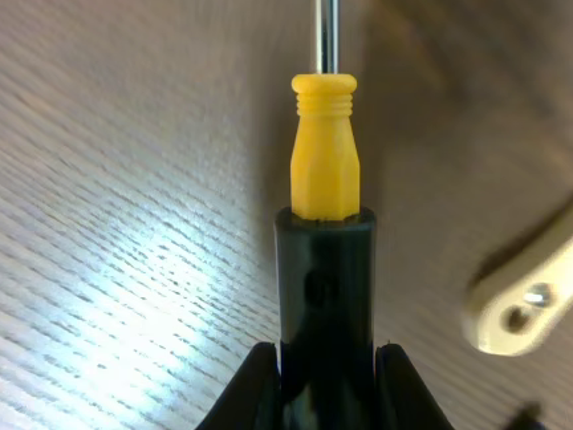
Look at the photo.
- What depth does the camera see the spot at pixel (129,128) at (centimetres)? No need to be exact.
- It's roughly 15 cm from the lens.
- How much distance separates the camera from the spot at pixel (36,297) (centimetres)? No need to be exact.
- Depth: 16 cm.
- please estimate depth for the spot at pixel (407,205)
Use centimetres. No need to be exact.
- 15 cm or so.
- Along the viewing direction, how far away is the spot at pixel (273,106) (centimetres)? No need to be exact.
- 15 cm, roughly.
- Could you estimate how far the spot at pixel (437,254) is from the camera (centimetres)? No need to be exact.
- The spot at pixel (437,254) sits about 16 cm away.
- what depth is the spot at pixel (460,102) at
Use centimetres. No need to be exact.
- Roughly 15 cm.
